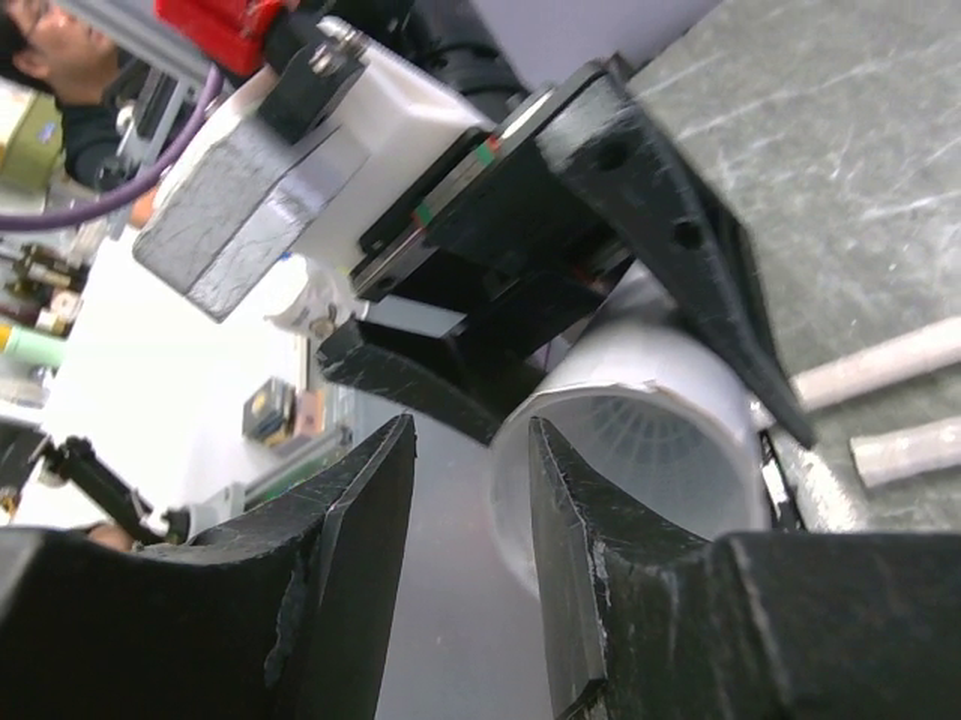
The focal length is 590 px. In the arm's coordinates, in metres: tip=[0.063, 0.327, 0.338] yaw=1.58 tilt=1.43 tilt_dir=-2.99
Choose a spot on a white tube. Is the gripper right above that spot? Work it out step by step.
White tube: pixel (912, 450)
Where the gripper would land: (494, 438)
Error right in the picture ≈ 0.048 m
Error up in the picture ≈ 0.059 m (measured in the arm's xy plane; from this camera angle, the point appears below the landing spot)
Picture right, in the arm's axes = (cos(yaw), sin(yaw)) = (cos(1.58), sin(1.58)) = (-0.009, 1.000)
Picture up, in the arm's axes = (-sin(yaw), cos(yaw)) = (-1.000, -0.009)
Move = error right × picture right + error up × picture up = 0.048 × (-0.009, 1.000) + 0.059 × (-1.000, -0.009) = (-0.059, 0.047) m
Target = tip + move = (0.063, 0.327) + (-0.059, 0.047) = (0.004, 0.374) m
Distance to move = √((-0.059)² + 0.047²) = 0.075 m
Lined up (within 0.02 m)? 0.075 ≥ 0.02, so no
